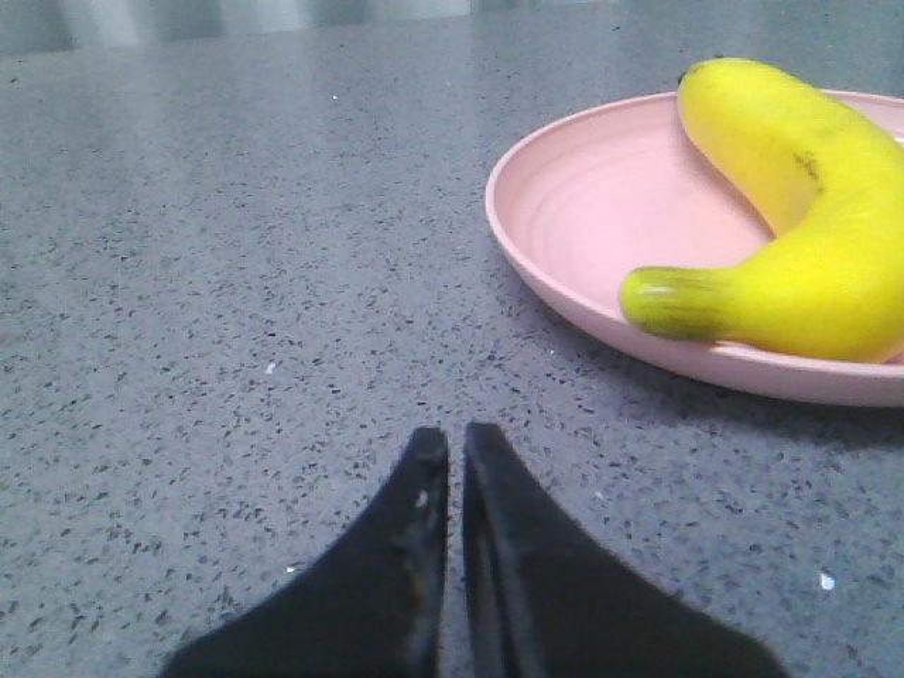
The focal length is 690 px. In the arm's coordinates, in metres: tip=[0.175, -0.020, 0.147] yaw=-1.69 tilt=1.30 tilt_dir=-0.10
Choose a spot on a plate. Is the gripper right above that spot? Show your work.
Plate: pixel (593, 212)
Going straight down, the gripper lands at: (452, 646)
Gap right in the image ≈ 0.058 m
Gap up in the image ≈ 0.180 m
Image right, in the arm's axes = (cos(yaw), sin(yaw)) = (cos(-1.69), sin(-1.69)) = (-0.119, -0.993)
Image up, in the arm's axes = (-sin(yaw), cos(yaw)) = (0.993, -0.119)
Move = gap right × image right + gap up × image up = 0.058 × (-0.119, -0.993) + 0.180 × (0.993, -0.119) = (0.172, -0.079) m
Goal = tip + move = (0.175, -0.020) + (0.172, -0.079) = (0.347, -0.099) m
Distance to move = √(0.172² + (-0.079)²) = 0.189 m
Lined up (within 0.02 m)? 0.189 ≥ 0.02, so no
